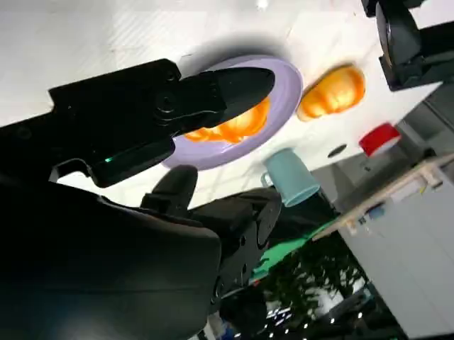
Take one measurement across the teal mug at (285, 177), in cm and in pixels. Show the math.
Physical size ≈ 11.3 cm
Endpoints: (270, 157), (303, 200)
Size in pixels = sqrt((303 - 270)^2 + (200 - 157)^2) = 54 px
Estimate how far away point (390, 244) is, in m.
2.177
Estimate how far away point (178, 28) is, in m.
0.226
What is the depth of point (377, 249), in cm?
230.7
